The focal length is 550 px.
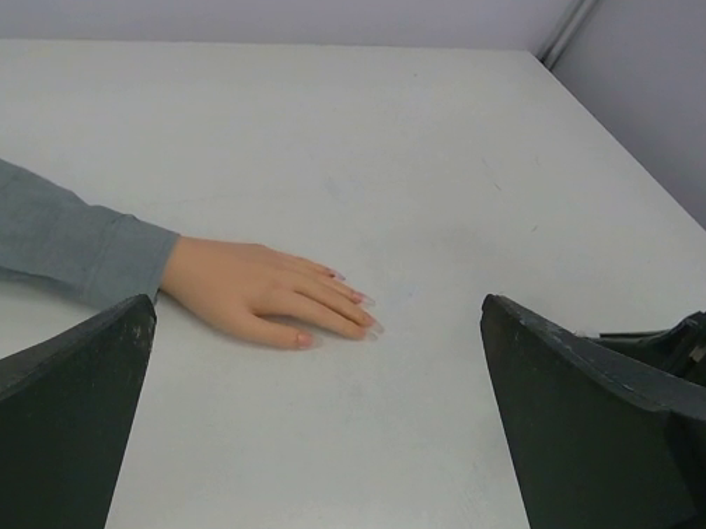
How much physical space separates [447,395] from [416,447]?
0.056 meters

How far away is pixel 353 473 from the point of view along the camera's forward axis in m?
0.395

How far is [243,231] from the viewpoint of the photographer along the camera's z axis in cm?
49.4

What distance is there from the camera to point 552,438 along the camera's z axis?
4.31 inches

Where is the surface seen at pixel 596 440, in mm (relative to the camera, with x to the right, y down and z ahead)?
(40, 29, 93)

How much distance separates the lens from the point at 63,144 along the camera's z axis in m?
0.485

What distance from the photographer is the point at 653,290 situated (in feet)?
2.061

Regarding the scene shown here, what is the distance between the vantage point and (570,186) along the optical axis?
2.317ft

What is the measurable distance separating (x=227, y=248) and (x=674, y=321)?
483mm

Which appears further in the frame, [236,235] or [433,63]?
[433,63]

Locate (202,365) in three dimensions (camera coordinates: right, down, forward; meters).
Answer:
(-0.112, 0.075, 0.404)

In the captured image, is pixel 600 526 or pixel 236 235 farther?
pixel 236 235

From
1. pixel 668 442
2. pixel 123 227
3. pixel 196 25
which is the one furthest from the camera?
pixel 196 25

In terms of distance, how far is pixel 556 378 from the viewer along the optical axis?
10.7 cm

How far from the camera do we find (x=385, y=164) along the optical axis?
61.9 centimetres

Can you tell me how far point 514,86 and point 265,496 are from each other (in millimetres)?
695

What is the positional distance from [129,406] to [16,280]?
1.057 ft

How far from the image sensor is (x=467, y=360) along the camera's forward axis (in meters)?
0.489

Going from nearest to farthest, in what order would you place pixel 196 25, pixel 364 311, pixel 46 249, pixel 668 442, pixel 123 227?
pixel 668 442 → pixel 46 249 → pixel 123 227 → pixel 364 311 → pixel 196 25

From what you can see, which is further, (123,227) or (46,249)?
(123,227)

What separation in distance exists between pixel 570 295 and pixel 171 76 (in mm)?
490

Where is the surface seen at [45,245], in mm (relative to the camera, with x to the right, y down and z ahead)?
(-215, -13, 371)

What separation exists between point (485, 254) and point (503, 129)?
0.246 meters
